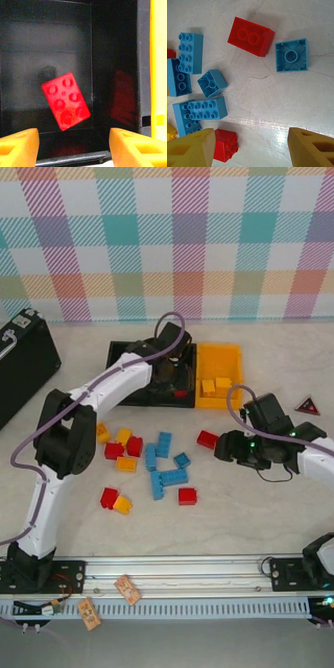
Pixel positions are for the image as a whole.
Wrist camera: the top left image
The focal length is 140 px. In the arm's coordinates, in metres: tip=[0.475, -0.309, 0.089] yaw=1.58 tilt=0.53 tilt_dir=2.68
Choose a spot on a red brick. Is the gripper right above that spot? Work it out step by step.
Red brick: pixel (65, 101)
Spot straight below the gripper: (63, 121)
Offset right in the image ≈ 0.002 m
Offset up in the image ≈ 0.019 m
Image right, in the arm's axes = (cos(yaw), sin(yaw)) = (cos(1.58), sin(1.58)) = (-0.009, 1.000)
Image up, in the arm's axes = (-sin(yaw), cos(yaw)) = (-1.000, -0.009)
Move = offset right × image right + offset up × image up = 0.002 × (-0.009, 1.000) + 0.019 × (-1.000, -0.009) = (-0.019, 0.002) m
Goal = tip + move = (0.475, -0.309) + (-0.019, 0.002) = (0.456, -0.307) m
Distance to move = √((-0.019)² + 0.002²) = 0.019 m
Lined up (within 0.02 m)? 0.019 < 0.02, so yes
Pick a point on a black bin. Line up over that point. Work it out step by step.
Black bin: pixel (33, 45)
Spot straight below the gripper: (63, 121)
Offset right in the image ≈ -0.027 m
Offset up in the image ≈ 0.075 m
Image right, in the arm's axes = (cos(yaw), sin(yaw)) = (cos(1.58), sin(1.58)) = (-0.009, 1.000)
Image up, in the arm's axes = (-sin(yaw), cos(yaw)) = (-1.000, -0.009)
Move = offset right × image right + offset up × image up = -0.027 × (-0.009, 1.000) + 0.075 × (-1.000, -0.009) = (-0.075, -0.028) m
Goal = tip + move = (0.475, -0.309) + (-0.075, -0.028) = (0.400, -0.337) m
Distance to move = √((-0.075)² + (-0.028)²) = 0.080 m
Lined up to begin with (within 0.02 m)? 0.080 ≥ 0.02, so no
